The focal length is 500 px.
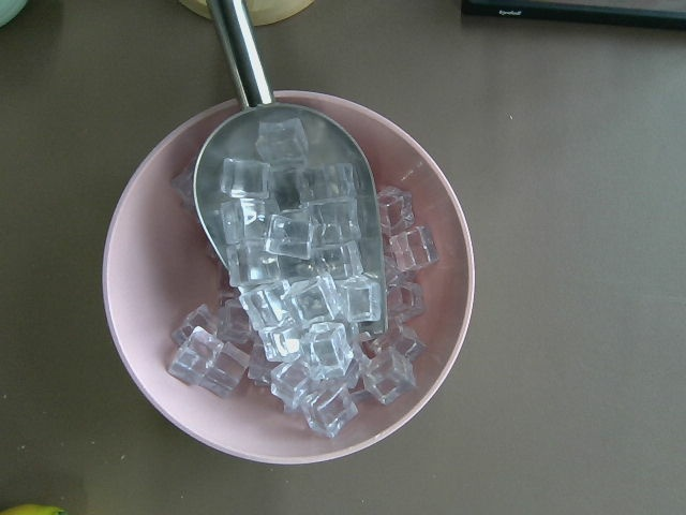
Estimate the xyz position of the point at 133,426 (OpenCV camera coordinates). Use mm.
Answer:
(-154, 125, 362)

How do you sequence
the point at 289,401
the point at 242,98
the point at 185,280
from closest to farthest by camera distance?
1. the point at 242,98
2. the point at 289,401
3. the point at 185,280

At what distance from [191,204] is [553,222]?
0.253 metres

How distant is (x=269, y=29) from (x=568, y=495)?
1.329 ft

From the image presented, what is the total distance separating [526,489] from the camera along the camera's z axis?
0.360 metres

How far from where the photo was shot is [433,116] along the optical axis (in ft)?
1.193

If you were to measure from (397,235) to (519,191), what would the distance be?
11.2 centimetres

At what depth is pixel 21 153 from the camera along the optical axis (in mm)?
365

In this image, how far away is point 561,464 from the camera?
0.360m

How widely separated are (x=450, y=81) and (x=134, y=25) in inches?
9.33

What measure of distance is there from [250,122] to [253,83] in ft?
0.065

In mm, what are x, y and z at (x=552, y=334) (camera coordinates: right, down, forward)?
(152, 57, 361)

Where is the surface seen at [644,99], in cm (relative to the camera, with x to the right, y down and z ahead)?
(22.0, -11.5, 36.2)

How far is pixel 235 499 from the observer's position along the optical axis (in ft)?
1.185

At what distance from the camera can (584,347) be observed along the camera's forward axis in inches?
14.20

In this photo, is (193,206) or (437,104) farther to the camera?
(437,104)

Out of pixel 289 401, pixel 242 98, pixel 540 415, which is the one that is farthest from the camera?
pixel 540 415

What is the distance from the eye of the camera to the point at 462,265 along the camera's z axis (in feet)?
0.899

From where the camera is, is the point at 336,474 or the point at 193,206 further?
the point at 336,474

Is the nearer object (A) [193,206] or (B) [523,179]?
(A) [193,206]

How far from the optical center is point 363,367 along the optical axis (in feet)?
0.950

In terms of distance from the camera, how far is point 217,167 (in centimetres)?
26.9

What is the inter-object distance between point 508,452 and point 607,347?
0.105 m
